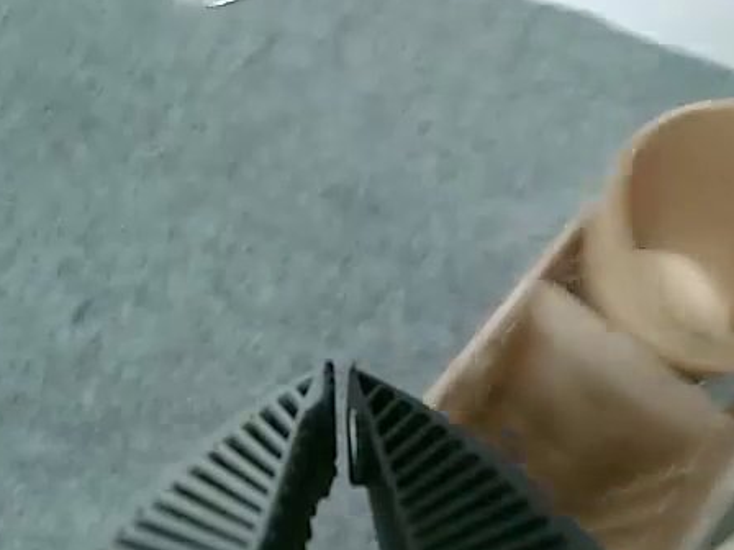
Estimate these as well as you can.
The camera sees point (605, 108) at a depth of 41.5 centimetres.
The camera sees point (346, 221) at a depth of 37.4 centimetres.
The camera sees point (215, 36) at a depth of 42.0 centimetres.
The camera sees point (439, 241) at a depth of 37.1 centimetres.
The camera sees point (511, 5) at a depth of 44.5 centimetres.
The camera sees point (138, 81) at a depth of 40.3 centimetres.
